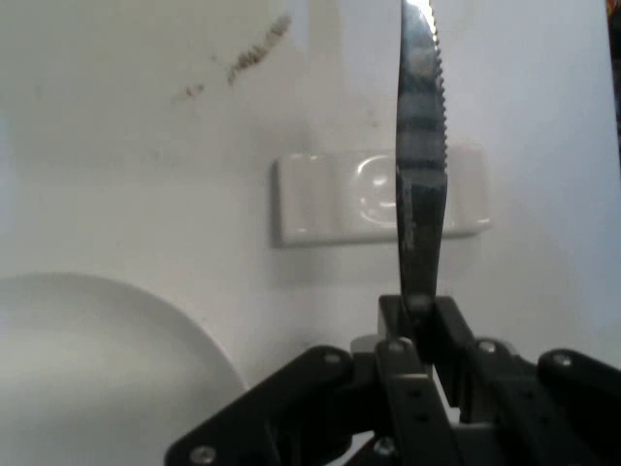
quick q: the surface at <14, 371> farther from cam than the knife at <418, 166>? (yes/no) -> Yes
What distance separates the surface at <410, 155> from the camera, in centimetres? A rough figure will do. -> Maybe 17 centimetres.
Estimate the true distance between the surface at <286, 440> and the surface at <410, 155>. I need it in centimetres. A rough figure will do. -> They're about 9 centimetres apart.
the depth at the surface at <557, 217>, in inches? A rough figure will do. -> Approximately 12 inches.
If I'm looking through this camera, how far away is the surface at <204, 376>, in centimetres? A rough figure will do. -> Roughly 26 centimetres.
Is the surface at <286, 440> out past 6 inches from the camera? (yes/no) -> No
